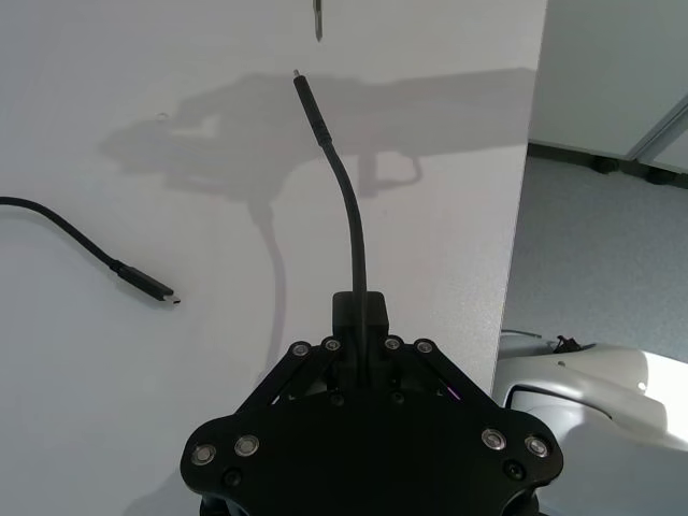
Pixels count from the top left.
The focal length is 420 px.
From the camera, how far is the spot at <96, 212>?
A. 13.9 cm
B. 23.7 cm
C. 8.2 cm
B
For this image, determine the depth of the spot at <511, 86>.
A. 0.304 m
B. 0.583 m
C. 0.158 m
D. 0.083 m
A
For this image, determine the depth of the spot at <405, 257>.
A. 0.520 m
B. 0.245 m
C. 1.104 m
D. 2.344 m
B
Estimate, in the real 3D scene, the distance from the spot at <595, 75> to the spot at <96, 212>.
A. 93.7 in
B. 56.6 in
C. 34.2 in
B
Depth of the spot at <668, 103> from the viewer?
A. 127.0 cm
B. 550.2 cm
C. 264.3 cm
A
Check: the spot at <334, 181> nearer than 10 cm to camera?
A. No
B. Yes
A
